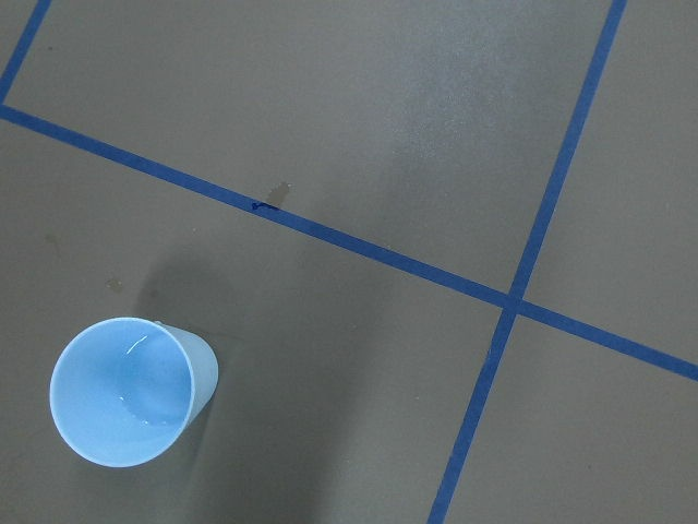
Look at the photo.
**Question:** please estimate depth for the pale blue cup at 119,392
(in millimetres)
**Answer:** Roughly 321 millimetres from the viewpoint.

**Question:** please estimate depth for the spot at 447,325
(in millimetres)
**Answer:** Roughly 341 millimetres from the viewpoint.

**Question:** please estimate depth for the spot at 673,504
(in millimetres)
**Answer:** Roughly 326 millimetres from the viewpoint.

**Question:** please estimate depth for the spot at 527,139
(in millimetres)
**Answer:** Roughly 352 millimetres from the viewpoint.

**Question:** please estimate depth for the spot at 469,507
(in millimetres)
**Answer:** Roughly 330 millimetres from the viewpoint.

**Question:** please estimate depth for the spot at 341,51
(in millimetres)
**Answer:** Roughly 362 millimetres from the viewpoint.

